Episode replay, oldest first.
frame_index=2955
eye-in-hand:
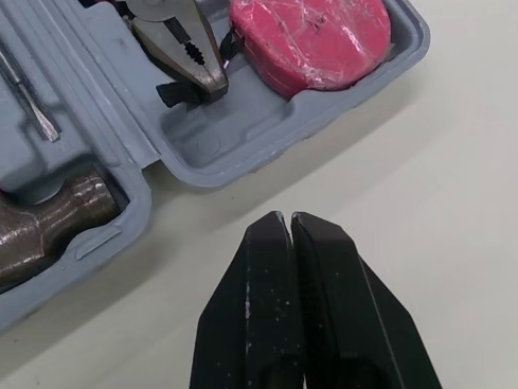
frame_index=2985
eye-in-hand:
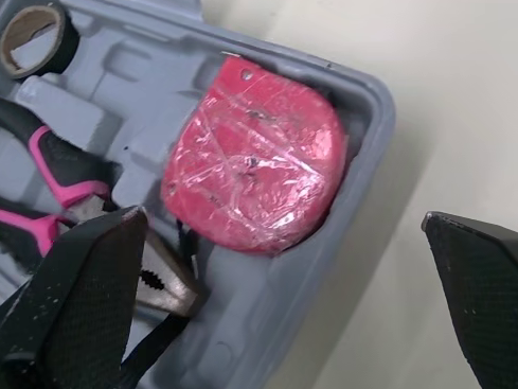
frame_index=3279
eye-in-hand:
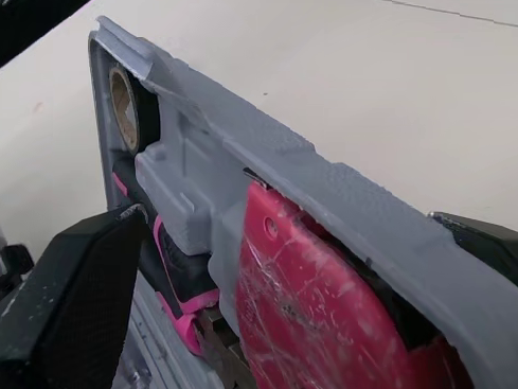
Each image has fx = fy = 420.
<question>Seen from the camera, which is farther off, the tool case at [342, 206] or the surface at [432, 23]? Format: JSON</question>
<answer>{"result": "surface at [432, 23]"}</answer>
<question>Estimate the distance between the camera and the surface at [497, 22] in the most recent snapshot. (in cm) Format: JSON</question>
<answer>{"result_cm": 25.8}</answer>
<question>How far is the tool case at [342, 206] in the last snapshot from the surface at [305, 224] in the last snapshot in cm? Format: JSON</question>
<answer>{"result_cm": 0.8}</answer>
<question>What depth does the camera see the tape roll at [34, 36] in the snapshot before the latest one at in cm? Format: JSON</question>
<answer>{"result_cm": 19.7}</answer>
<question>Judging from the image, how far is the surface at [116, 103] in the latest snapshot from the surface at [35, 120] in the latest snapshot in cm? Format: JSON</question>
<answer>{"result_cm": 34.1}</answer>
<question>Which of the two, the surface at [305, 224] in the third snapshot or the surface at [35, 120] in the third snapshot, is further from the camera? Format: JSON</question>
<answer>{"result": "surface at [35, 120] in the third snapshot"}</answer>
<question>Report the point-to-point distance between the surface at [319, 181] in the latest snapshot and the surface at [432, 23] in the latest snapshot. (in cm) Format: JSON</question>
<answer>{"result_cm": 26.1}</answer>
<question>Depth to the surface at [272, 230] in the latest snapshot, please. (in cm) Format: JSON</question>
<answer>{"result_cm": 7.8}</answer>
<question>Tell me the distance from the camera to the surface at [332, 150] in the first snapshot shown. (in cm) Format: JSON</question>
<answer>{"result_cm": 16.7}</answer>
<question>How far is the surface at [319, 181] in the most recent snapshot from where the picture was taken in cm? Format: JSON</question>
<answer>{"result_cm": 7.2}</answer>
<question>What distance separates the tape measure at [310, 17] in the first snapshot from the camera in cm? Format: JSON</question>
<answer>{"result_cm": 15.6}</answer>
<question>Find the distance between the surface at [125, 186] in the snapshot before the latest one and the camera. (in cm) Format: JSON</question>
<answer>{"result_cm": 15.1}</answer>
